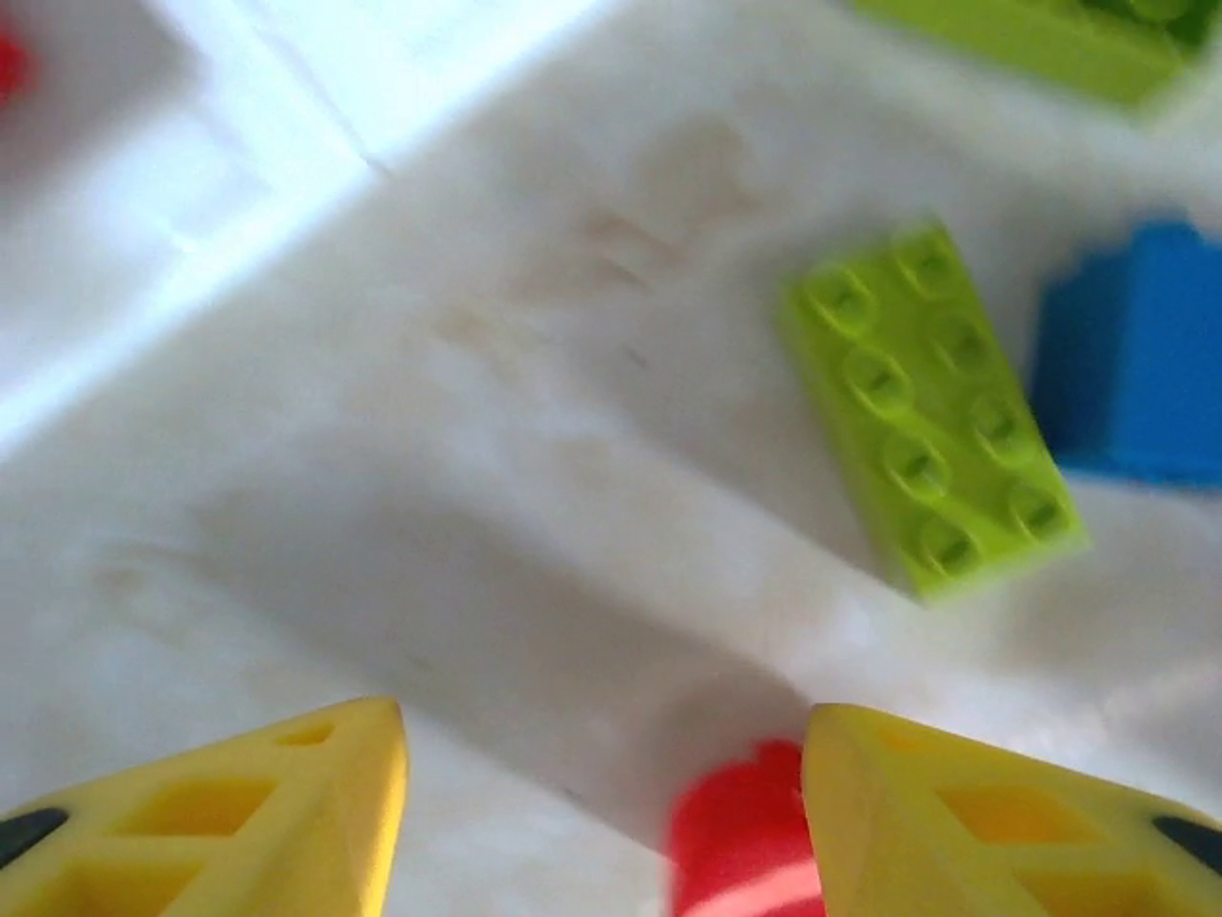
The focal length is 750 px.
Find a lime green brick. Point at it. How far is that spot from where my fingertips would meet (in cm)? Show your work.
Where the fingertips would meet: pixel (604, 739), depth ≈ 9.4 cm
Lime green brick: pixel (951, 476), depth ≈ 13.1 cm
Ahead = object depth - fingertip depth = 13.1 - 9.4 = 3.7 cm
Right of the fingertips ≈ 6.1 cm
Down from the fingertips ≈ -3.2 cm
Straight-line distance = sqrt(ahead^2 + right^2 + down^2) = sqrt(3.7^2 + 6.1^2 + (-3.2)^2) = 7.8 cm
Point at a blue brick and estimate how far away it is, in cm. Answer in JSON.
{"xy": [1127, 392], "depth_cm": 12.0}
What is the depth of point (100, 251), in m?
0.13
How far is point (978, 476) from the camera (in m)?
0.13
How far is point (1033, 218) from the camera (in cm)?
15.1
